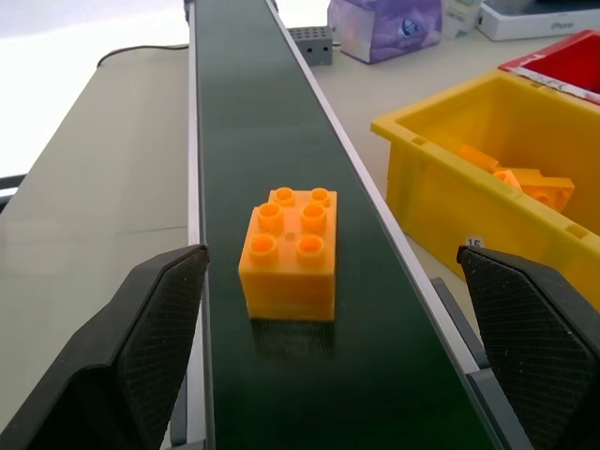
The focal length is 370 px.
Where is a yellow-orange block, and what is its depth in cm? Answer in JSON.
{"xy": [290, 251], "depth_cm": 12.2}
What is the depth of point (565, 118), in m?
0.229
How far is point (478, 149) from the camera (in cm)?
28.3
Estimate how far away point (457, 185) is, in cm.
19.0
